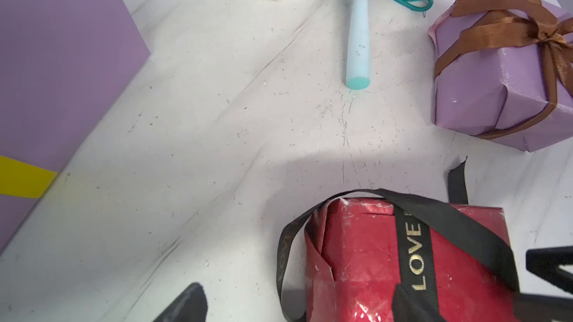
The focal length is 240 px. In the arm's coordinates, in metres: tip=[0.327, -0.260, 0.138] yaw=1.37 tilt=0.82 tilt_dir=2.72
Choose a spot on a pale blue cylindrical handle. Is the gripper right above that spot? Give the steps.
Pale blue cylindrical handle: pixel (357, 78)
Where the gripper would land: (272, 271)
Offset right in the picture ≈ 0.080 m
Offset up in the picture ≈ 0.173 m
Picture right, in the arm's axes = (cos(yaw), sin(yaw)) = (cos(1.37), sin(1.37)) = (0.199, 0.980)
Picture up, in the arm's axes = (-sin(yaw), cos(yaw)) = (-0.980, 0.199)
Move = offset right × picture right + offset up × picture up = 0.080 × (0.199, 0.980) + 0.173 × (-0.980, 0.199) = (-0.154, 0.113) m
Goal = tip + move = (0.327, -0.260) + (-0.154, 0.113) = (0.173, -0.147) m
Length of the move = √((-0.154)² + 0.113²) = 0.191 m
Lined up (within 0.02 m)? 0.191 ≥ 0.02, so no
